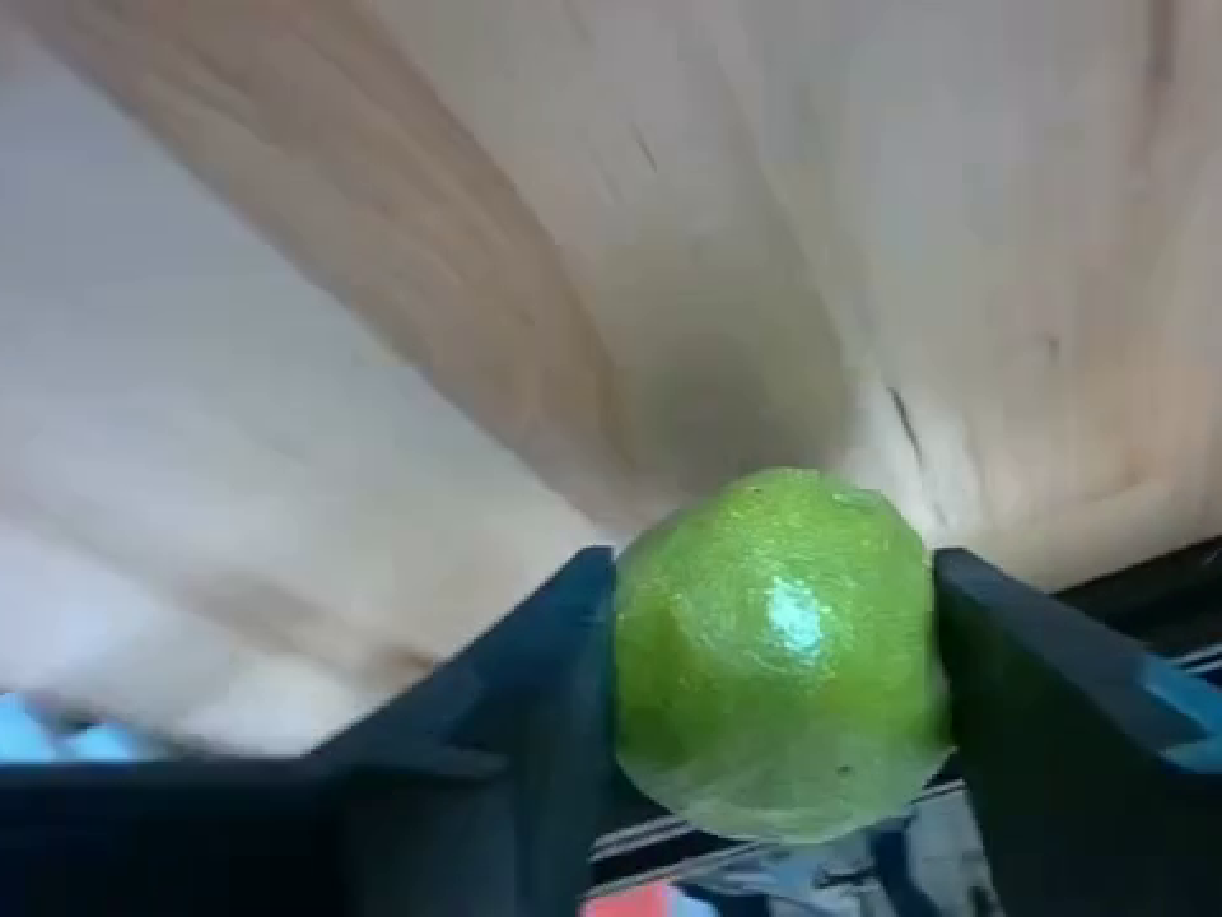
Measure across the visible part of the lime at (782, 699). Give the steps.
Actual size: about 4.3 cm
Edge pixels: (774, 469), (787, 841)
Size in pixels = sqrt((787 - 774)^2 + (841 - 469)^2) = 372 px
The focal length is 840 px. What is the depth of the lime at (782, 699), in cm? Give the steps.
Distance = focal length * actual size / size in pixels = 840 * 4.3 / 372 = 9.7 cm
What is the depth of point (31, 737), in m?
0.138
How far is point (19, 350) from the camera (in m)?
0.083
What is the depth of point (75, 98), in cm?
6.5
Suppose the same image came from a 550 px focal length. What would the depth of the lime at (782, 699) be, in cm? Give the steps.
Distance = focal length * actual size / size in pixels = 550 * 4.3 / 372 = 6.4 cm
